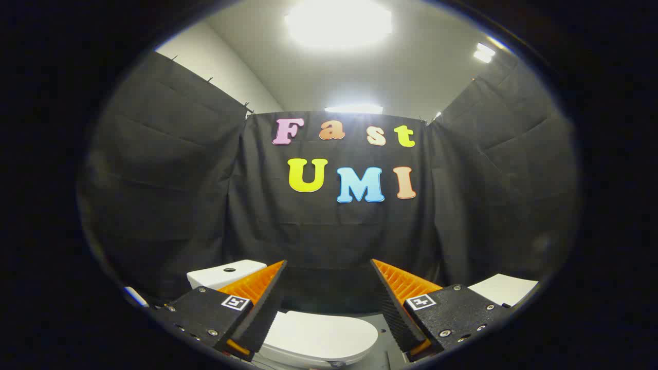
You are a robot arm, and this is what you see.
[request] Determine whether the white tank at (225, 273) is located at a distance greater than 30 cm from the camera.
[reply] yep
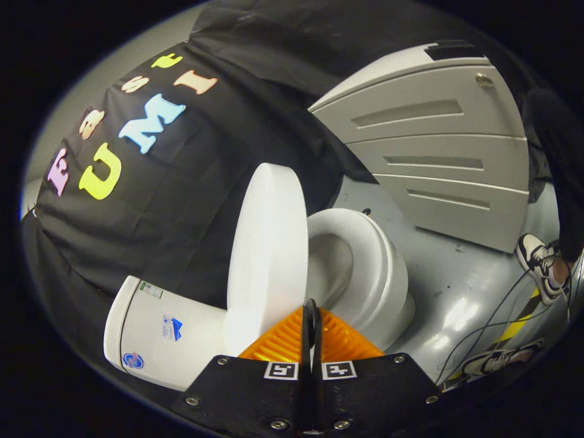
[request] Determine whether the grey floor at (455, 292) is located at a distance greater than 19 cm from the camera.
[reply] yep
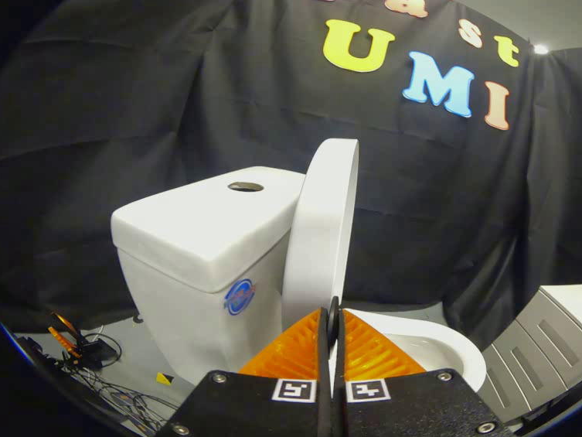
[request] Determine whether the surface at (396, 209) is located at a distance greater than 55 cm from the camera.
[reply] yep
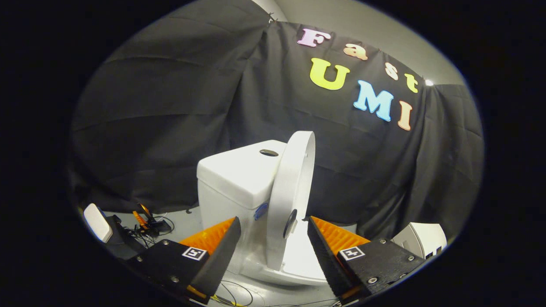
[request] Determine whether the surface at (180, 134) is located at a distance greater than 30 cm from the camera.
[reply] yep
